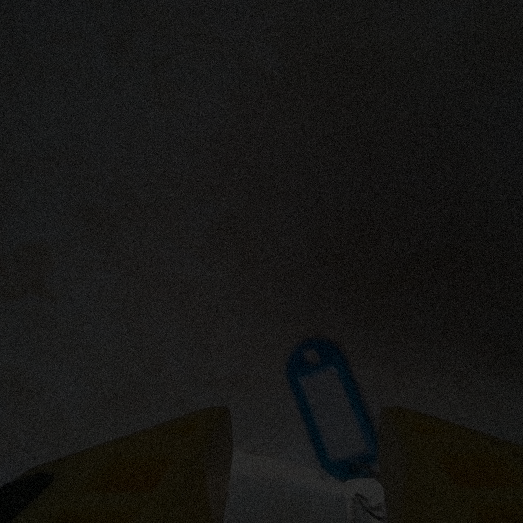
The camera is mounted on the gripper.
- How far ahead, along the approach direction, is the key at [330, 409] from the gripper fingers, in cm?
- Roughly 4.3 cm ahead of the tips.
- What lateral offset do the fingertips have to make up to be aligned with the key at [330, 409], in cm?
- Looks like 0.9 cm right.
